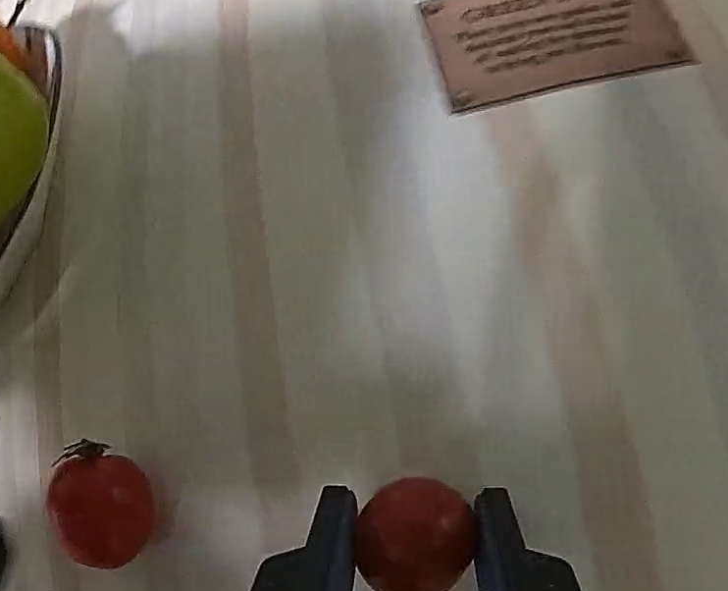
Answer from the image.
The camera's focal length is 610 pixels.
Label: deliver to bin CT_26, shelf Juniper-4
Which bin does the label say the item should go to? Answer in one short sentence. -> The item should go to bin CT_26.
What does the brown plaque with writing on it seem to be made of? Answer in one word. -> Metal
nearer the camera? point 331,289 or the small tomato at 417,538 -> the small tomato at 417,538
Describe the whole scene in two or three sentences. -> A dark two-fingered gripper holds a round red object, which looks like a tomato, over a pale striped surface. Another red tomato with a dark, leafy top sits to the left, and part of a bowl holding something green and something orange shows at the left edge. A brown plaque with blurry writing lies at the top right.
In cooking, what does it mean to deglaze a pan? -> Loosening browned bits with liquid
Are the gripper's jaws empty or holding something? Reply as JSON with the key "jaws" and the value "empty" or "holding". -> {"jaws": "holding"}
